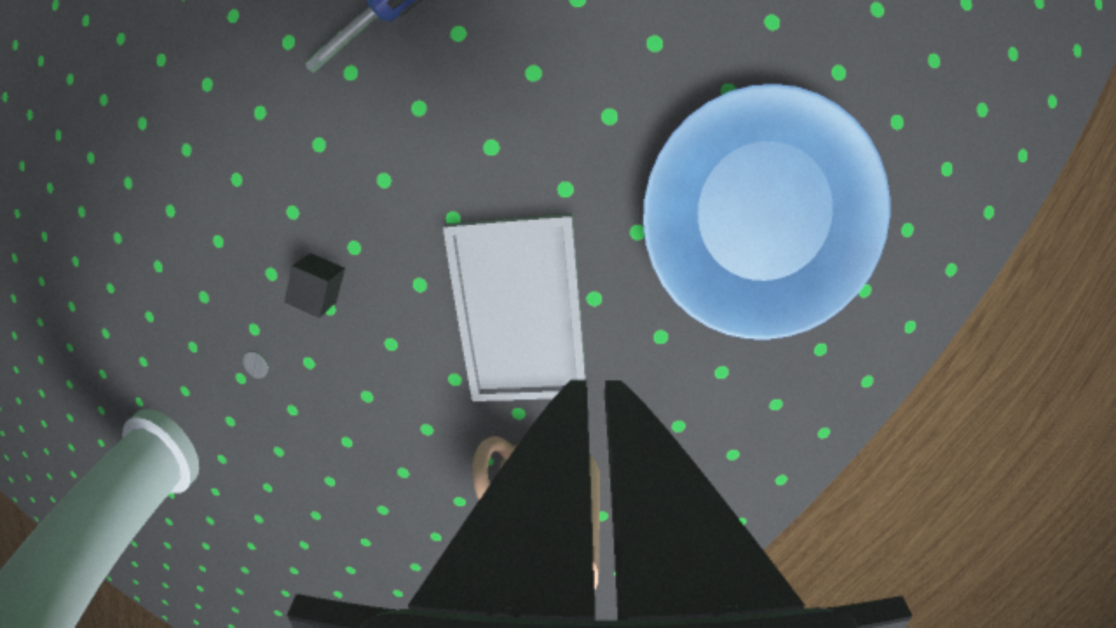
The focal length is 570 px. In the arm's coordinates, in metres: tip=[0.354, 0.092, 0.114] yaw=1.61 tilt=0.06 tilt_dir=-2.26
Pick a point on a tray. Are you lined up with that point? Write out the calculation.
Tray: pixel (517, 306)
Where the gripper would land: (598, 221)
Gap right in the picture ≈ -0.051 m
Gap up in the picture ≈ -0.058 m
Picture right, in the arm's axes = (cos(yaw), sin(yaw)) = (cos(1.61), sin(1.61)) = (-0.039, 0.999)
Picture up, in the arm's axes = (-sin(yaw), cos(yaw)) = (-0.999, -0.039)
Move = gap right × picture right + gap up × picture up = -0.051 × (-0.039, 0.999) + (-0.058) × (-0.999, -0.039) = (0.060, -0.049) m
New position = tip + move = (0.354, 0.092) + (0.060, -0.049) = (0.414, 0.043) m
Distance to move = √(0.060² + (-0.049)²) = 0.077 m
Lined up (within 0.02 m)? 0.077 ≥ 0.02, so no
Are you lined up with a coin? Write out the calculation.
Coin: pixel (255, 365)
Where the gripper would land: (598, 221)
Gap right in the picture ≈ -0.267 m
Gap up in the picture ≈ -0.119 m
Picture right, in the arm's axes = (cos(yaw), sin(yaw)) = (cos(1.61), sin(1.61)) = (-0.039, 0.999)
Picture up, in the arm's axes = (-sin(yaw), cos(yaw)) = (-0.999, -0.039)
Move = gap right × picture right + gap up × picture up = -0.267 × (-0.039, 0.999) + (-0.119) × (-0.999, -0.039) = (0.129, -0.262) m
New position = tip + move = (0.354, 0.092) + (0.129, -0.262) = (0.483, -0.170) m
Distance to move = √(0.129² + (-0.262)²) = 0.292 m
Lined up (within 0.02 m)? 0.292 ≥ 0.02, so no
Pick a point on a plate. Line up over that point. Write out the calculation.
Plate: pixel (766, 211)
Where the gripper would land: (598, 221)
Gap right in the picture ≈ 0.106 m
Gap up in the picture ≈ 0.014 m
Picture right, in the arm's axes = (cos(yaw), sin(yaw)) = (cos(1.61), sin(1.61)) = (-0.039, 0.999)
Picture up, in the arm's axes = (-sin(yaw), cos(yaw)) = (-0.999, -0.039)
Move = gap right × picture right + gap up × picture up = 0.106 × (-0.039, 0.999) + 0.014 × (-0.999, -0.039) = (-0.018, 0.105) m
New position = tip + move = (0.354, 0.092) + (-0.018, 0.105) = (0.336, 0.197) m
Distance to move = √((-0.018)² + 0.105²) = 0.107 m
Lined up to begin with (within 0.02 m)? 0.107 ≥ 0.02, so no
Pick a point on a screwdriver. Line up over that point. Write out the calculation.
Screwdriver: pixel (360, 25)
Where the gripper would land: (598, 221)
Gap right in the picture ≈ -0.145 m
Gap up in the picture ≈ 0.126 m
Picture right, in the arm's axes = (cos(yaw), sin(yaw)) = (cos(1.61), sin(1.61)) = (-0.039, 0.999)
Picture up, in the arm's axes = (-sin(yaw), cos(yaw)) = (-0.999, -0.039)
Move = gap right × picture right + gap up × picture up = -0.145 × (-0.039, 0.999) + 0.126 × (-0.999, -0.039) = (-0.120, -0.150) m
New position = tip + move = (0.354, 0.092) + (-0.120, -0.150) = (0.234, -0.058) m
Distance to move = √((-0.120)² + (-0.150)²) = 0.192 m
Lined up to begin with (within 0.02 m)? 0.192 ≥ 0.02, so no
